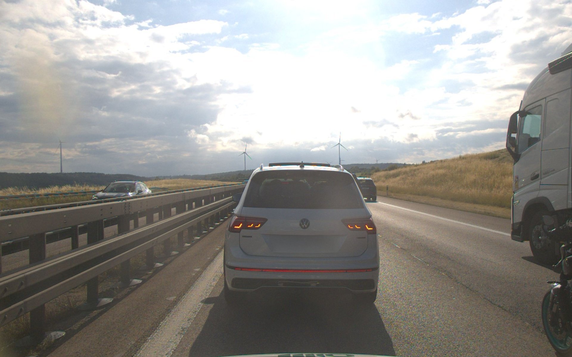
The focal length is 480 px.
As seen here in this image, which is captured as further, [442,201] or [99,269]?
[442,201]

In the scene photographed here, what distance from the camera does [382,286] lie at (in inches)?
198

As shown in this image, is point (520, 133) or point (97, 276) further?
point (520, 133)

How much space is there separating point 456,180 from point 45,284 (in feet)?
170

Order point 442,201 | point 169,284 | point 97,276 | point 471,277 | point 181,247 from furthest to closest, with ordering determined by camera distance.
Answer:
point 442,201, point 181,247, point 471,277, point 169,284, point 97,276

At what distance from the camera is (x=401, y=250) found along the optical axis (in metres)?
10.2

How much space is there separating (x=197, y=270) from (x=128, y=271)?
1.07 metres

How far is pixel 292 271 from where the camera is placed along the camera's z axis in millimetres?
4920

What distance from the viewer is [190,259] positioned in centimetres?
908

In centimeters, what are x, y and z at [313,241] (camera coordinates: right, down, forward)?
(24, 65, 503)

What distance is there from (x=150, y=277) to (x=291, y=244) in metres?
3.61

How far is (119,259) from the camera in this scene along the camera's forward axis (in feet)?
19.2

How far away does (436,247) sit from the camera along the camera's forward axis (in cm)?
1082

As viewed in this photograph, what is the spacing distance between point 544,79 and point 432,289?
16.7 ft

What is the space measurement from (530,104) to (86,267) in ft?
28.5

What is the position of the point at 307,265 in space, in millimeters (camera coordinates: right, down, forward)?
(186, 929, 5205)

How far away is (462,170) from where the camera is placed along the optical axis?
59.8 meters

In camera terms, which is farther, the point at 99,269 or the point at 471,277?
the point at 471,277

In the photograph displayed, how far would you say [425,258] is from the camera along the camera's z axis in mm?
9193

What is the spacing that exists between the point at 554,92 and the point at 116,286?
8.22 m

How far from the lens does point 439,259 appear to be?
913 cm

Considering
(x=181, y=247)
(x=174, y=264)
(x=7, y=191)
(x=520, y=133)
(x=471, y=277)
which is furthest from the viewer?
(x=7, y=191)

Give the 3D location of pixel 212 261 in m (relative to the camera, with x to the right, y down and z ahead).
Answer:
(-1.42, 1.50, 8.77)
